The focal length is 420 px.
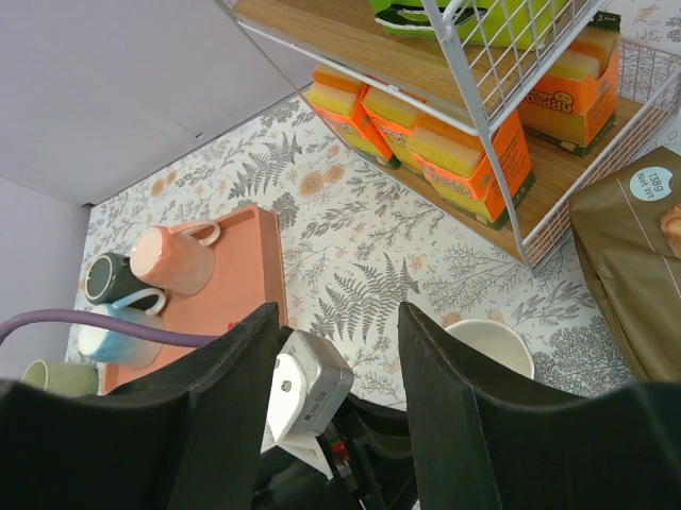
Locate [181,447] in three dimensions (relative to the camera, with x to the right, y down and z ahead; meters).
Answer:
(-0.024, 0.028, 0.062)

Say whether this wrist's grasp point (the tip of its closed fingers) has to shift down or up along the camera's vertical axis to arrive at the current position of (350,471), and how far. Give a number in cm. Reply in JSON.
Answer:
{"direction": "down", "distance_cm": 10.0}

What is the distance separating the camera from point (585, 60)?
0.316 metres

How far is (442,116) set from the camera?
0.231 m

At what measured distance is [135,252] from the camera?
1.967 ft

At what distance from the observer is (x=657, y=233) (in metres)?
0.290

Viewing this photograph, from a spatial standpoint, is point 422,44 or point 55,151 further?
point 55,151

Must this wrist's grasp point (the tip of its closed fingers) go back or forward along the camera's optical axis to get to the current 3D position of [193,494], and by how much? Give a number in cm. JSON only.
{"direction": "back", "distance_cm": 7.9}

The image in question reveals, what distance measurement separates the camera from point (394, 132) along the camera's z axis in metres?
0.417

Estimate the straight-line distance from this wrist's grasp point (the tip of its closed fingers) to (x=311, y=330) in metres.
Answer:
0.390

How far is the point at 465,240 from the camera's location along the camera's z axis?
0.461 metres

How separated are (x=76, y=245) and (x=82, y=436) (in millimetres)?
1075

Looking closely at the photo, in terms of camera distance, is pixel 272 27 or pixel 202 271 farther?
pixel 202 271

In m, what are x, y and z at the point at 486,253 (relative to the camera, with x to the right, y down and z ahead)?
(0.155, -0.007, 0.444)

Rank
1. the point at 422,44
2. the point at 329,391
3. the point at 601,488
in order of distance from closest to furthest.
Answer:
the point at 601,488, the point at 329,391, the point at 422,44

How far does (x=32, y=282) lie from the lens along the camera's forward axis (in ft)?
2.782

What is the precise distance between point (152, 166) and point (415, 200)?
606mm

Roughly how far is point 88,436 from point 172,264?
22.52 inches

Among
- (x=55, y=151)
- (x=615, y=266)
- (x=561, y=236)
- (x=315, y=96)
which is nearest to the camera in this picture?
(x=615, y=266)

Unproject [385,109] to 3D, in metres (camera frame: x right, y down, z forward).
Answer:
(0.043, -0.143, 0.399)

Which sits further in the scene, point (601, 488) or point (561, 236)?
point (561, 236)

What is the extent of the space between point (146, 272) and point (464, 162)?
1.460ft

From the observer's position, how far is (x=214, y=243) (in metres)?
0.653

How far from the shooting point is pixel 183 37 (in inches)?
24.05

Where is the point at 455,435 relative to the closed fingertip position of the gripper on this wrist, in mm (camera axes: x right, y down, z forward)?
(22, 12, -76)

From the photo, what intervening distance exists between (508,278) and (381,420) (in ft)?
0.711

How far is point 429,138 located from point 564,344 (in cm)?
22.5
